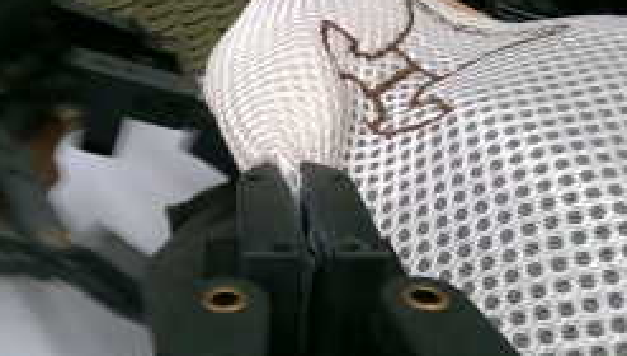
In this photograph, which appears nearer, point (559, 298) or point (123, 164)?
point (559, 298)

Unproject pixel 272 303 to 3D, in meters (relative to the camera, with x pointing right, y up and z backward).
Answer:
(-0.006, -0.018, -0.079)

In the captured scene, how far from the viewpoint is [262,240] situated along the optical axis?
81mm

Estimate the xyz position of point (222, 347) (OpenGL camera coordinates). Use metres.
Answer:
(-0.010, -0.019, -0.060)

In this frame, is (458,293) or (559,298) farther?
(559,298)

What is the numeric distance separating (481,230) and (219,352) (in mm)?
98

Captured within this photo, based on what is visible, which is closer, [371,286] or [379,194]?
[371,286]

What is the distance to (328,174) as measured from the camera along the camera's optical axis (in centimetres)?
11.0

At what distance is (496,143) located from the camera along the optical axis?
0.156 m

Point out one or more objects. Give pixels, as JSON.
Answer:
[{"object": "mesh bag", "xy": [572, 181]}]

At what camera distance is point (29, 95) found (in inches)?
6.85

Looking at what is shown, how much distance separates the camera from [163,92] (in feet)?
0.646

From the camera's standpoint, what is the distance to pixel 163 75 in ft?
0.664

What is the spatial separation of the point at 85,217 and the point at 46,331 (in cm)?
6.9

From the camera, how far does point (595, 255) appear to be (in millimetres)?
125

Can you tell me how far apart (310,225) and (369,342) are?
0.021 meters

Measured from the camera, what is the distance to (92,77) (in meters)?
0.184

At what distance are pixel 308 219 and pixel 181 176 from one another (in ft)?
0.783
